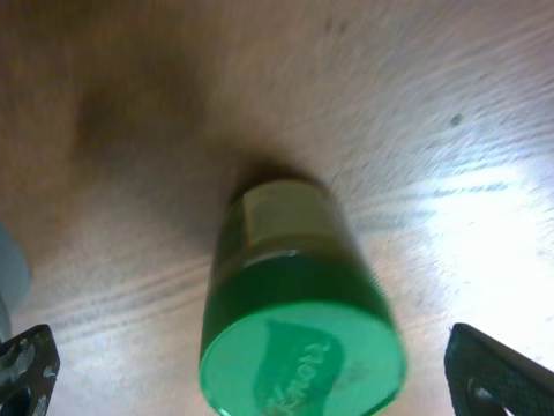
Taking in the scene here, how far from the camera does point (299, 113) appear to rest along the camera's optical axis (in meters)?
0.162

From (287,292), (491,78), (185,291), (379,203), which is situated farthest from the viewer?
(185,291)

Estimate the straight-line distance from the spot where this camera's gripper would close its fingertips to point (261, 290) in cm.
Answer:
1.9

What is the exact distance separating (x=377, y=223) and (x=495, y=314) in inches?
3.98

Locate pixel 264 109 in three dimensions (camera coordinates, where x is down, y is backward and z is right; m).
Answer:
(-0.042, -0.161, -0.005)

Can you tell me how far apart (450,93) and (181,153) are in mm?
119

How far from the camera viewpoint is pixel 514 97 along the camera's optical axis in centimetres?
16.4

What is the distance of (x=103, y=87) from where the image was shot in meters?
0.152

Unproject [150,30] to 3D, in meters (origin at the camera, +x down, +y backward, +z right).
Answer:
(-0.070, -0.143, -0.050)

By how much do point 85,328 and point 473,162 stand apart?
22.9 cm

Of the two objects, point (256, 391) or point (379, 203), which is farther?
point (379, 203)

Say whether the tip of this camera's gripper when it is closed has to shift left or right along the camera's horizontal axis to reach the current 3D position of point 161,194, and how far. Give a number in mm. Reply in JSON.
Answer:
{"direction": "left", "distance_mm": 50}

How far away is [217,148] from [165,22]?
2.14 inches

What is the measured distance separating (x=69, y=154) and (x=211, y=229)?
0.245 feet

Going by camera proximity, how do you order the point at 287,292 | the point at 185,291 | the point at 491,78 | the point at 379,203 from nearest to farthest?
the point at 287,292
the point at 491,78
the point at 379,203
the point at 185,291

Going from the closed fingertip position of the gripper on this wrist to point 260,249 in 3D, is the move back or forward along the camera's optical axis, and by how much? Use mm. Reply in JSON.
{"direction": "forward", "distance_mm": 34}

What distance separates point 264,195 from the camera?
16.2 centimetres

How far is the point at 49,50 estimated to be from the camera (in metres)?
0.144

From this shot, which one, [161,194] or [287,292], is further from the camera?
[161,194]

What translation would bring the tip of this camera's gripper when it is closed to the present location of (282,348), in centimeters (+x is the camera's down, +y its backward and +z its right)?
(0.7, -1.7, 0.7)

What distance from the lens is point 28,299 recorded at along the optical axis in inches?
8.06

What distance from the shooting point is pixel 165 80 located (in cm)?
15.3

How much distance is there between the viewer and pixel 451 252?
20.2 cm

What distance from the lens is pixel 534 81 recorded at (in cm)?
16.1

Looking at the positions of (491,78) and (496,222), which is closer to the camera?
(491,78)

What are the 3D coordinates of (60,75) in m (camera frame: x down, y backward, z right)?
(-0.055, -0.149, -0.090)

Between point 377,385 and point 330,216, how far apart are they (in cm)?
6.4
